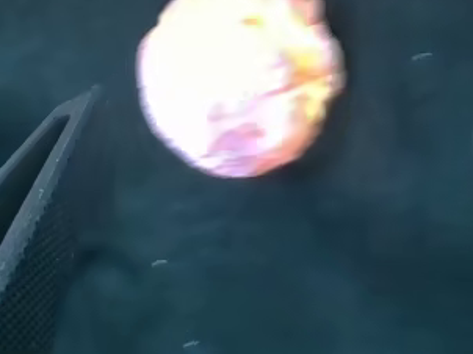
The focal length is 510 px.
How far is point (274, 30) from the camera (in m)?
0.17
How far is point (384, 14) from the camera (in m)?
0.21
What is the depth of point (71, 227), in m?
0.10
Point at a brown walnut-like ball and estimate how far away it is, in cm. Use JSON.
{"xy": [241, 69], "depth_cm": 16.8}
